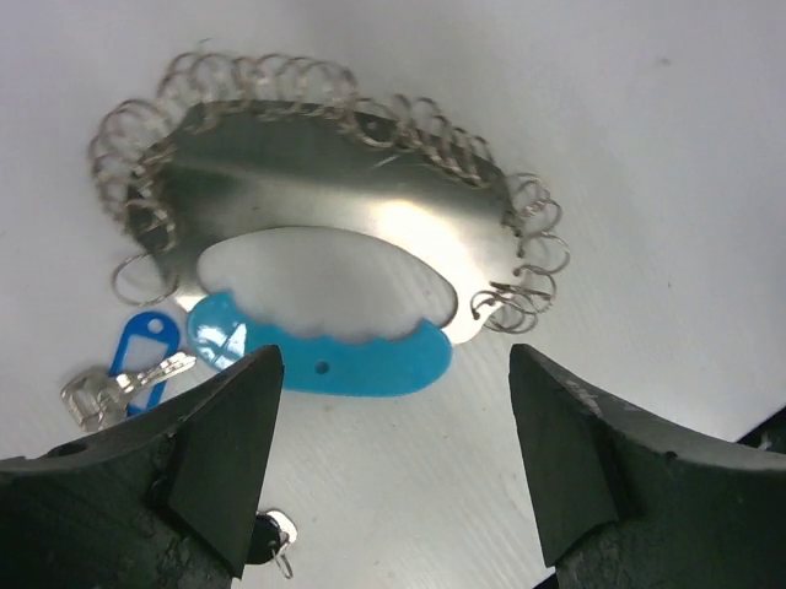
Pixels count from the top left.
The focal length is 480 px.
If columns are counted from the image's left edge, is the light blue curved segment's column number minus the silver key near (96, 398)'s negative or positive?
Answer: positive
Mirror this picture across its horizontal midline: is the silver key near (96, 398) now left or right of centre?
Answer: left
